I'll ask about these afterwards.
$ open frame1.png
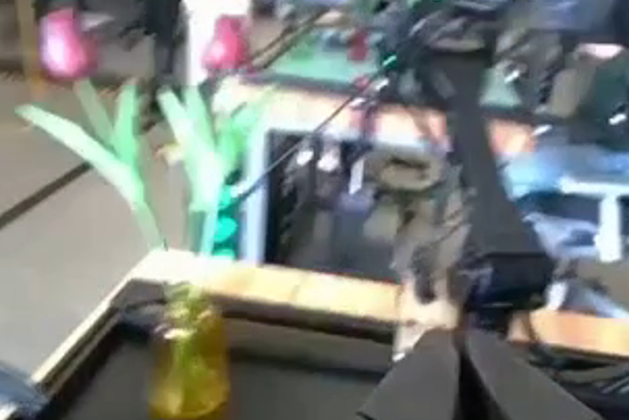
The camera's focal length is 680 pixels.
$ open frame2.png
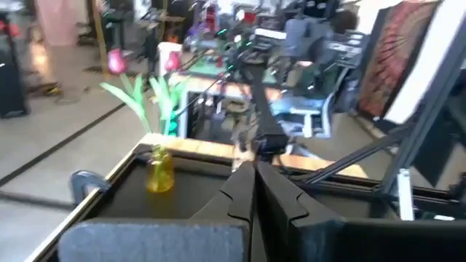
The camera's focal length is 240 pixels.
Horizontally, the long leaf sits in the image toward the left.
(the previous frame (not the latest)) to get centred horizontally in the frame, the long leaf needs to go right.
